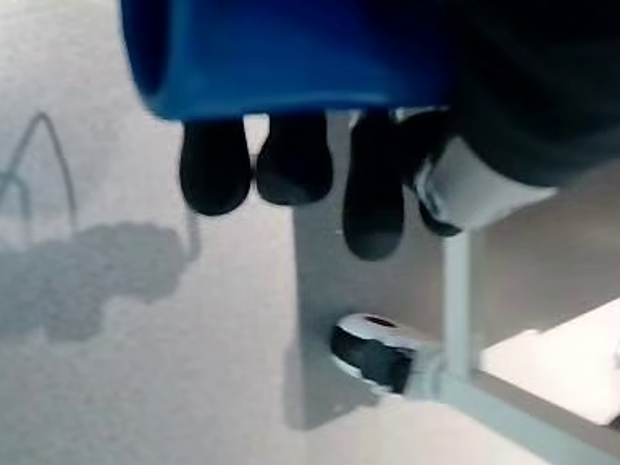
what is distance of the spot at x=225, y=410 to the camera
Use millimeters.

Maybe 575 millimeters.

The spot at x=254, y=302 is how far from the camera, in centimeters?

Approximately 58.1 centimeters.

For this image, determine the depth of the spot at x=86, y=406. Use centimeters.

I'd estimate 50.8 centimeters.

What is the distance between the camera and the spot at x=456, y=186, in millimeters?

Roughly 103 millimeters from the viewpoint.

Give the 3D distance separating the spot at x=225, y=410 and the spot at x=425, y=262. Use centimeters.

I'd say 33.3 centimeters.

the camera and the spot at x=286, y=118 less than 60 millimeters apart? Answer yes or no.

No

